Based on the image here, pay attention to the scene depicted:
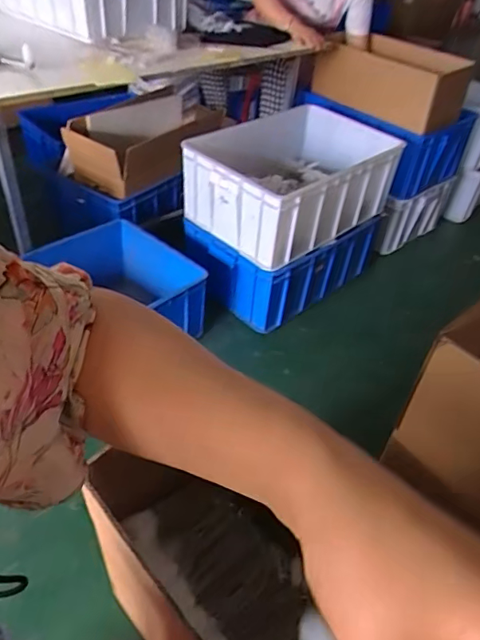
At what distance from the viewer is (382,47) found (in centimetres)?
145.8

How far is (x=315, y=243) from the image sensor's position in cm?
141.9

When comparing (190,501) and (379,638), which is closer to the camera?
(379,638)

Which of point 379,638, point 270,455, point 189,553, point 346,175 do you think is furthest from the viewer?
point 346,175

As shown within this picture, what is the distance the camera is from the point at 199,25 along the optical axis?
1.624 meters

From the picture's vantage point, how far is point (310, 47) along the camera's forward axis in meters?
1.458

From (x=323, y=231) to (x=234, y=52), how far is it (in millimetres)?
577

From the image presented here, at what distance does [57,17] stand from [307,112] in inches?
31.60

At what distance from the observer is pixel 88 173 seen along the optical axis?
5.505 feet

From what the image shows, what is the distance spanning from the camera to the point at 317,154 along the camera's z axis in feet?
5.121

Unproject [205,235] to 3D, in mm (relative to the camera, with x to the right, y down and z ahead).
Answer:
(-107, -259, 1503)

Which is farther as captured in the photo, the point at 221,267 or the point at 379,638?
the point at 221,267

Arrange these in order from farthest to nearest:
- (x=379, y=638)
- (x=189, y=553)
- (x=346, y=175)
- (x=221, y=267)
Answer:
(x=221, y=267) → (x=346, y=175) → (x=189, y=553) → (x=379, y=638)

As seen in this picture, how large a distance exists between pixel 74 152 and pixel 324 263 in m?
0.916

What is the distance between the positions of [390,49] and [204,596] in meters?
1.432

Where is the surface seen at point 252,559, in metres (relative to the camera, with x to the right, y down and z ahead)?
(0.021, 0.404, 0.823)

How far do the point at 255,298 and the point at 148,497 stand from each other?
753mm

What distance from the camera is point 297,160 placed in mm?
1632

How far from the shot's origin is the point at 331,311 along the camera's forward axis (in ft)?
5.566

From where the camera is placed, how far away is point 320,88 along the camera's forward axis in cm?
167.4

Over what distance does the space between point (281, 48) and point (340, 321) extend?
2.882ft

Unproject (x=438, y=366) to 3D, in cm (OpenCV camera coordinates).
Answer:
(24.2, 5.7, 59.6)
